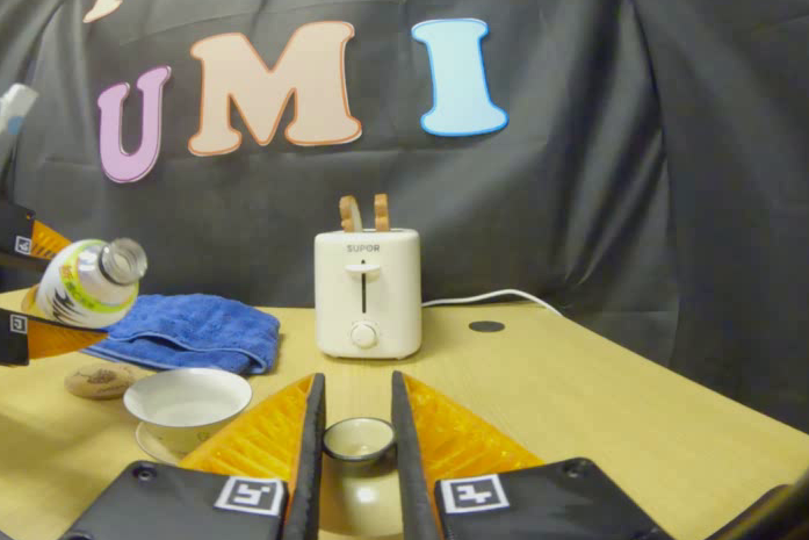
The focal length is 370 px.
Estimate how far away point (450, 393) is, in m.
0.349
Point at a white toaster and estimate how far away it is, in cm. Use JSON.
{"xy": [368, 268], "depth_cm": 44.3}
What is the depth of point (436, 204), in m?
0.759
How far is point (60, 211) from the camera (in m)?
0.787
